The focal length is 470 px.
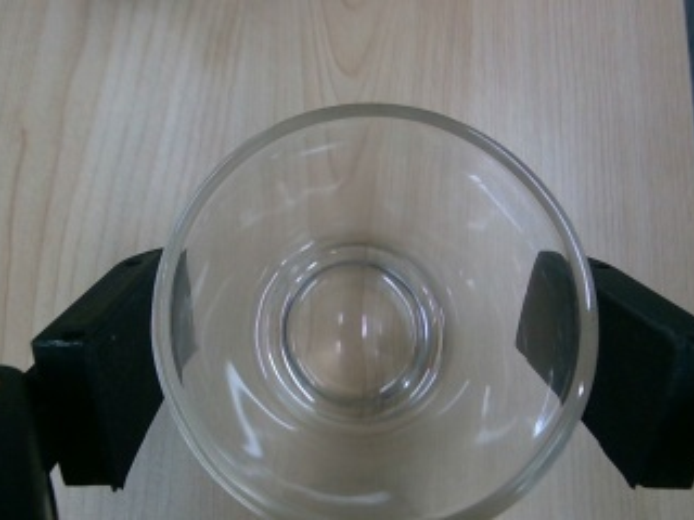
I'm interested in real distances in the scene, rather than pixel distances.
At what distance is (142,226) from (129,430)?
113mm

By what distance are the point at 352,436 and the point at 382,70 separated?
0.134 m

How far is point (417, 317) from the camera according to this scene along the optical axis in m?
0.157

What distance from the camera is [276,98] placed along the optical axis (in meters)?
0.182

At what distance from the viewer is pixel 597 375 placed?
0.085 meters

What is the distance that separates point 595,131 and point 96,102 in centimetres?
19.2

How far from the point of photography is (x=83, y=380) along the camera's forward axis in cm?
6.5

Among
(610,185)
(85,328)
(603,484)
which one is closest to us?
(85,328)

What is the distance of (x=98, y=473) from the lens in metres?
0.070

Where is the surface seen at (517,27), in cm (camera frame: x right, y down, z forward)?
(6.6, -9.1, 18.7)

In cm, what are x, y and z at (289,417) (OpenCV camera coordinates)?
(-1.8, 4.9, 14.6)

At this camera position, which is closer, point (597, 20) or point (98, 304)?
point (98, 304)

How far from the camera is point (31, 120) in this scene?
0.181 meters

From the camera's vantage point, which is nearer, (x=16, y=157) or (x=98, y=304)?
(x=98, y=304)

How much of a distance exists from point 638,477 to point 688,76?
0.534 ft

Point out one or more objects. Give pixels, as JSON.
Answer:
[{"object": "clear glass", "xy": [376, 315]}]

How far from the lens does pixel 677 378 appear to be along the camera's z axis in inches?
2.75

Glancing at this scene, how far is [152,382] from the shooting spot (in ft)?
0.276
